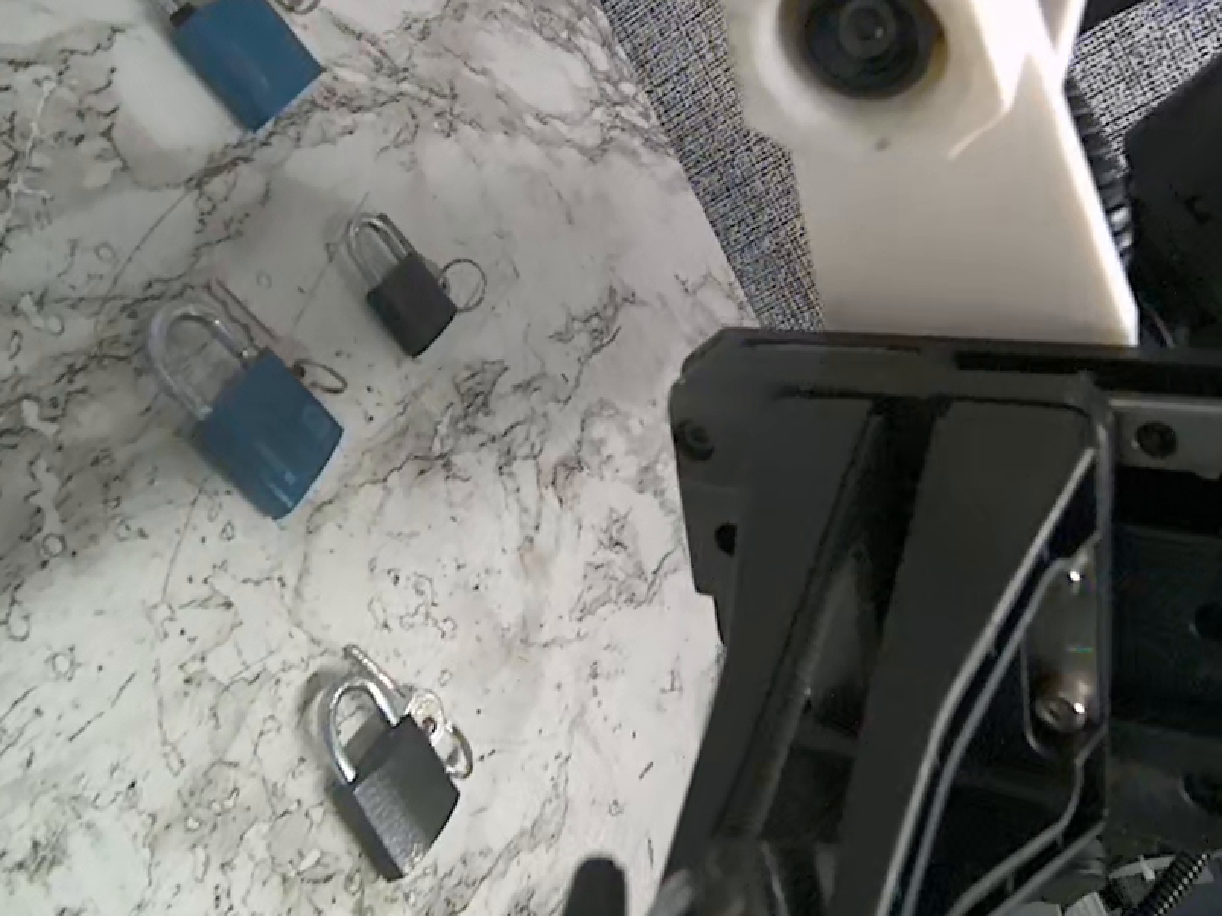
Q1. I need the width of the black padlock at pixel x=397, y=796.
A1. 31 mm

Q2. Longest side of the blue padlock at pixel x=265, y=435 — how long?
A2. 64 mm

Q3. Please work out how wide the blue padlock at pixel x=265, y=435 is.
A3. 33 mm

